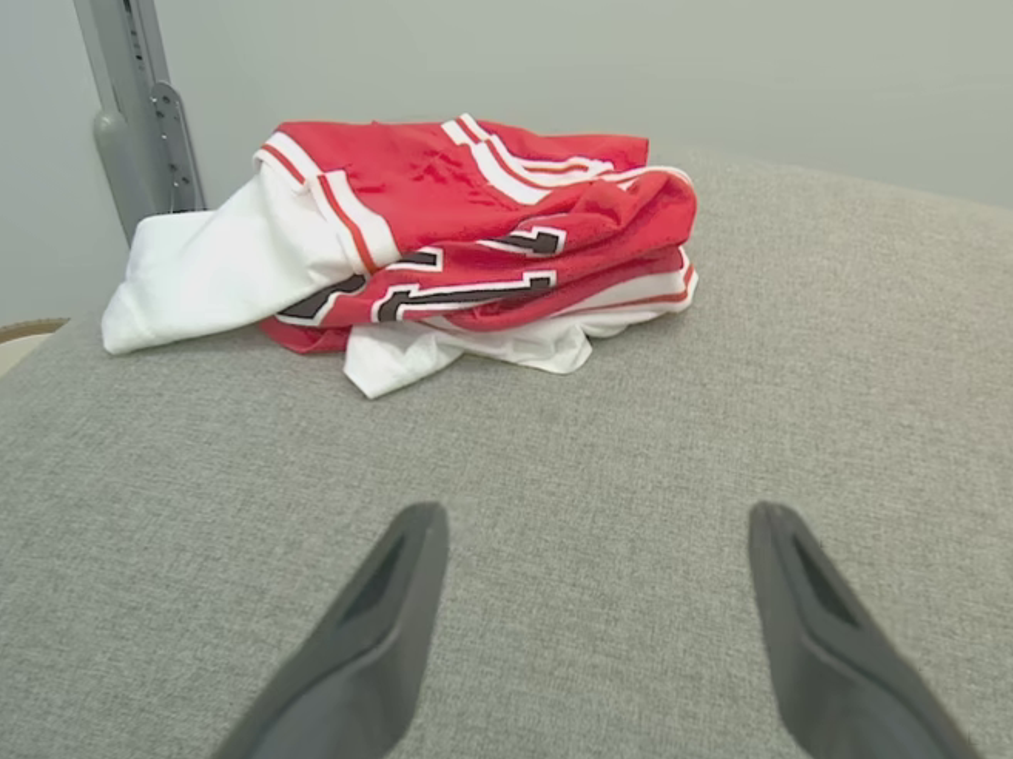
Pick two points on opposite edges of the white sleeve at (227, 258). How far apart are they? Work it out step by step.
Physical size ≈ 9.4 cm
Endpoints: (104, 312), (327, 215)
Size in pixels = √((327 - 104)² + (312 - 215)²) = 243 px
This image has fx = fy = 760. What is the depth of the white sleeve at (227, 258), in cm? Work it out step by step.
Depth = focal length × physical size / size in pixels = 760 × 9.4 / 243 = 29.4 cm
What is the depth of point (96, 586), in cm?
21.3
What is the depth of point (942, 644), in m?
0.219
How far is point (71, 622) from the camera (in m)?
0.207
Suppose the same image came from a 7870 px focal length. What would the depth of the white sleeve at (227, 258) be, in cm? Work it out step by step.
Depth = focal length × physical size / size in pixels = 7870 × 9.4 / 243 = 304.4 cm
